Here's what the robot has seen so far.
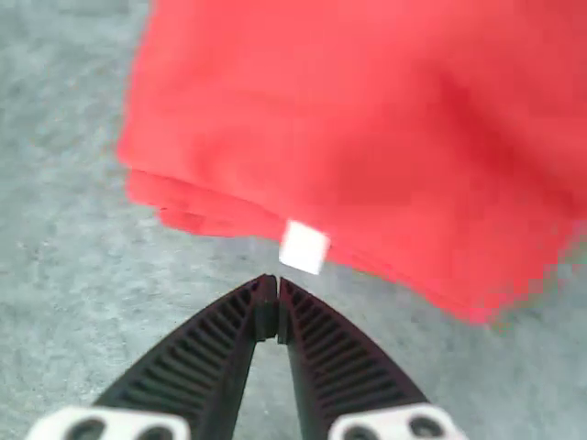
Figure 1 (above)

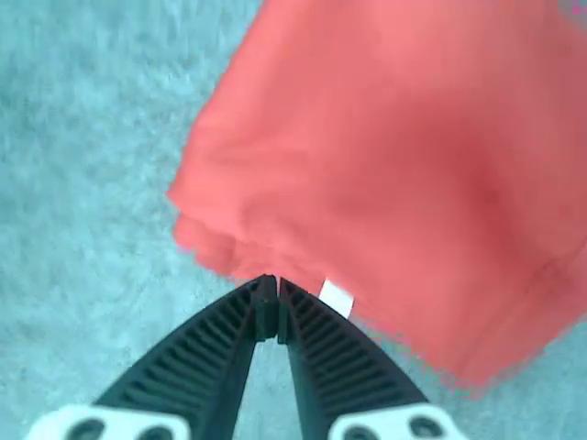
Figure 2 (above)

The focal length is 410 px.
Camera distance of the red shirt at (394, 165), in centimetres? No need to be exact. 18 cm.
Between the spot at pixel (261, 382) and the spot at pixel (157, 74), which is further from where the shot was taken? The spot at pixel (261, 382).
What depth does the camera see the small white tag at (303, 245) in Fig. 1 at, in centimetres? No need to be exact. 17 cm.
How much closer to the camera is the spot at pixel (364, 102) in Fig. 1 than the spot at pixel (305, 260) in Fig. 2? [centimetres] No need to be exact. 3 cm.
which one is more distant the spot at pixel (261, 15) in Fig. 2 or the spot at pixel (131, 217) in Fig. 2 The spot at pixel (131, 217) in Fig. 2.
